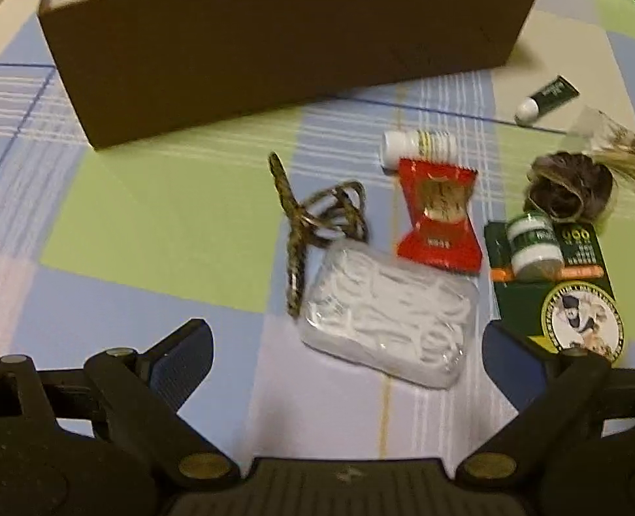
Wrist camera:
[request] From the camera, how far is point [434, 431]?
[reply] About 23.9 centimetres
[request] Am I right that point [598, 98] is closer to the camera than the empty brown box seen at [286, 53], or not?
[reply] No
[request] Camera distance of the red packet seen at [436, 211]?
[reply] About 27.1 centimetres
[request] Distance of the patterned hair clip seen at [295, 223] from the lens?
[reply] About 27.9 centimetres
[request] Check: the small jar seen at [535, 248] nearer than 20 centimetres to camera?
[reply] No
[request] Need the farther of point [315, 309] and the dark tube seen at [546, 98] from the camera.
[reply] The dark tube seen at [546, 98]
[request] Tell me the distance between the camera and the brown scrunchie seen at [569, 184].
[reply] About 26.7 centimetres
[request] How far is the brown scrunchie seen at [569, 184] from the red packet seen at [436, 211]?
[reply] About 8.8 centimetres
